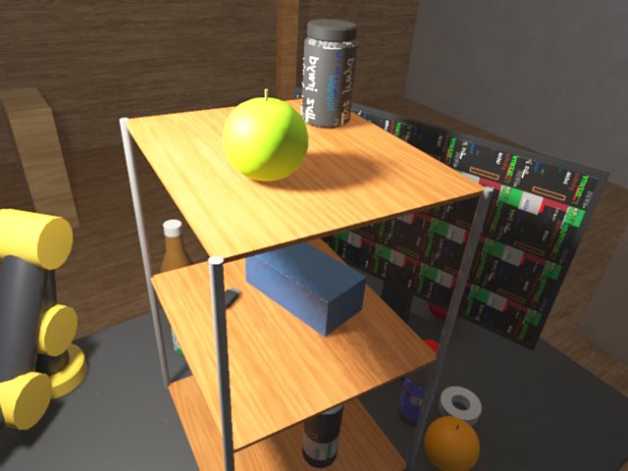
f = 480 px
### For this image, determine the depth of the point at (298, 342). Give it in centimeters.
60.6 cm.

### How far does the box seen at (308, 285) lie from the point of view of this shot (centimeters)?
61.1 cm.

### In the actual world, the point at (298, 342) is how far from the jar seen at (329, 73) (centimeters)?
32.7 cm.

### How far does the box seen at (308, 285) sit from the point at (540, 405) (centimeters)?
52.0 cm.

